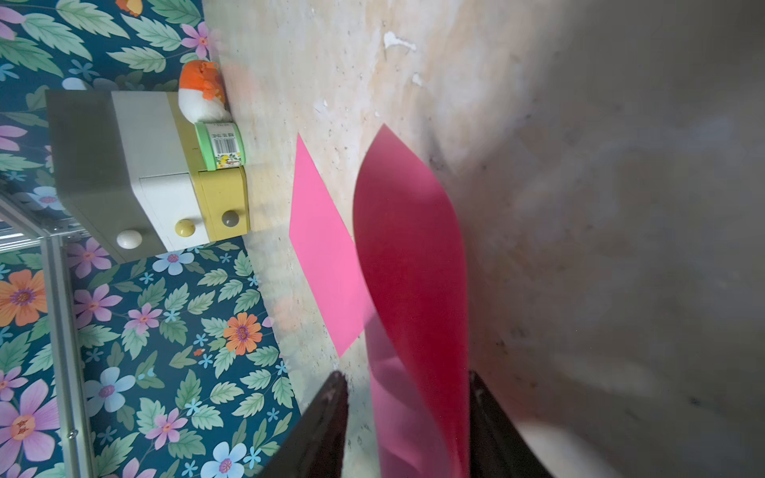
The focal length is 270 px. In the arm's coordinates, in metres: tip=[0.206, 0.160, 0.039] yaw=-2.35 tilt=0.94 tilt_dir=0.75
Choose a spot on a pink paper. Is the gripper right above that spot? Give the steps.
Pink paper: pixel (322, 243)
Going straight down, the gripper lands at: (461, 340)
Offset right in the picture ≈ -0.146 m
Offset up in the picture ≈ -0.015 m (measured parallel to the ground, though from here the point appears above the landing spot)
Picture right, in the arm's axes = (cos(yaw), sin(yaw)) = (cos(-2.35), sin(-2.35)) = (-0.703, -0.711)
Picture up, in the arm's axes = (-sin(yaw), cos(yaw)) = (0.711, -0.703)
Move = offset right × picture right + offset up × picture up = -0.146 × (-0.703, -0.711) + (-0.015) × (0.711, -0.703) = (0.092, 0.114) m
New position = tip + move = (0.206, 0.160) + (0.092, 0.114) = (0.298, 0.274) m
Distance to move = √(0.092² + 0.114²) = 0.146 m
Lined up (within 0.02 m)? 0.146 ≥ 0.02, so no
